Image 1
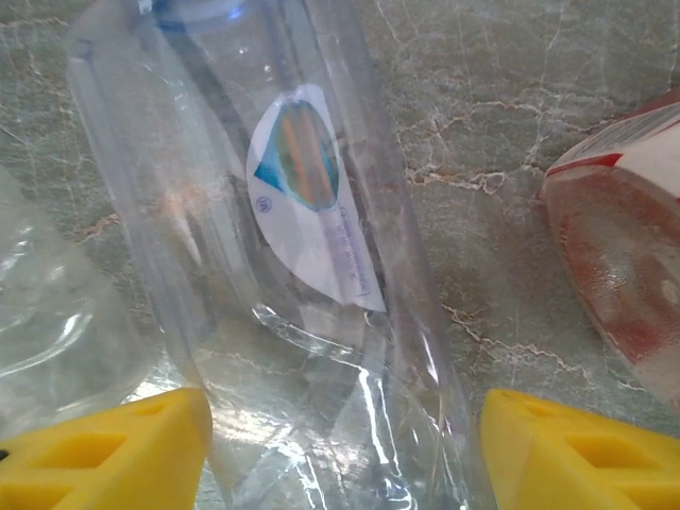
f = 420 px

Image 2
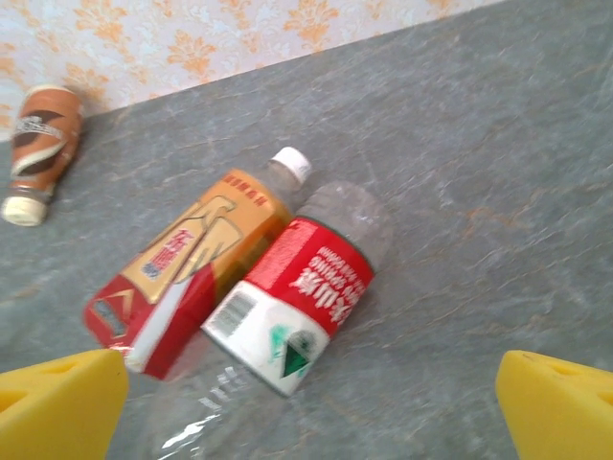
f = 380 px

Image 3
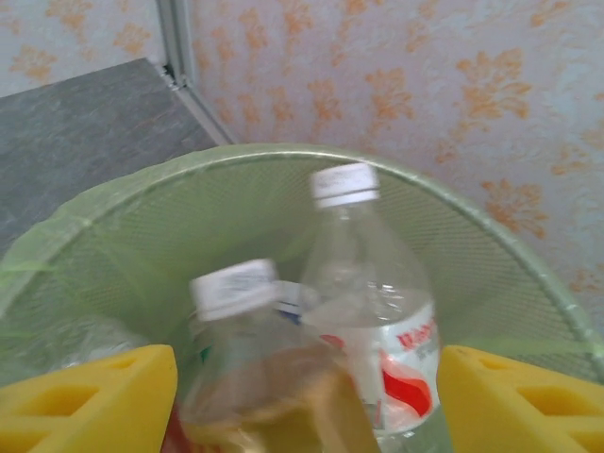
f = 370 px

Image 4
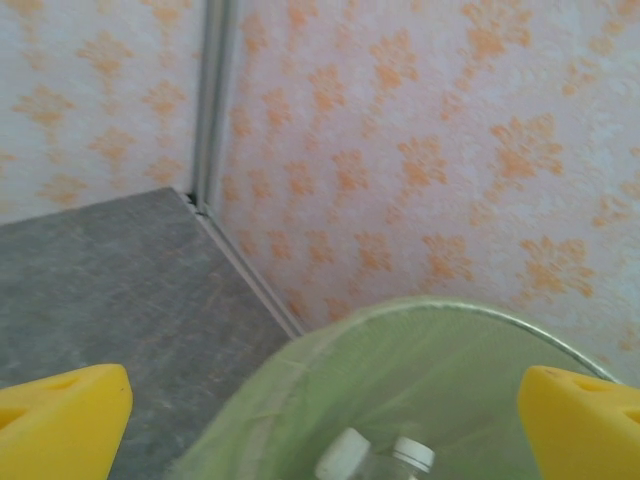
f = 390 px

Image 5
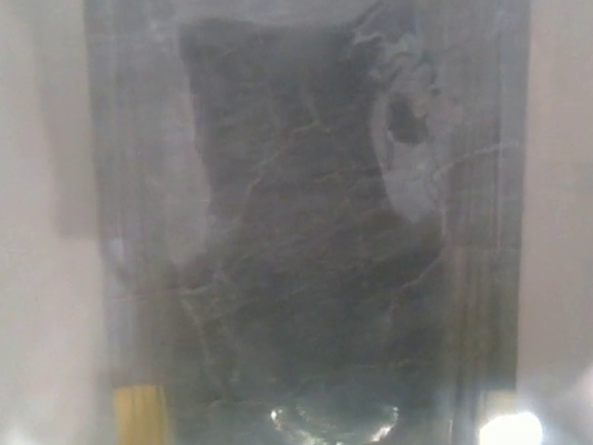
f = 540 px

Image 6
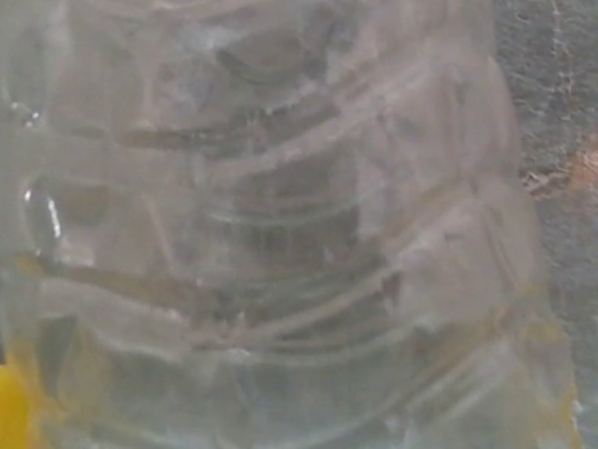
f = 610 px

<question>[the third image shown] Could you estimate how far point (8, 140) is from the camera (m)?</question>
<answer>0.491</answer>
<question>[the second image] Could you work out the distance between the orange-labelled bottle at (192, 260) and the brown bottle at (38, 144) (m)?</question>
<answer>0.285</answer>
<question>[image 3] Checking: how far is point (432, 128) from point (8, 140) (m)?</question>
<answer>0.540</answer>
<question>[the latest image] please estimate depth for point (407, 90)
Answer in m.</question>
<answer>0.112</answer>
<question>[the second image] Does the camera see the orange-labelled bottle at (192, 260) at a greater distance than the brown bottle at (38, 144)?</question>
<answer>no</answer>
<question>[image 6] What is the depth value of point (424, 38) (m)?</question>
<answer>0.112</answer>
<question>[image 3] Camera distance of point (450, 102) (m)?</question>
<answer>0.281</answer>
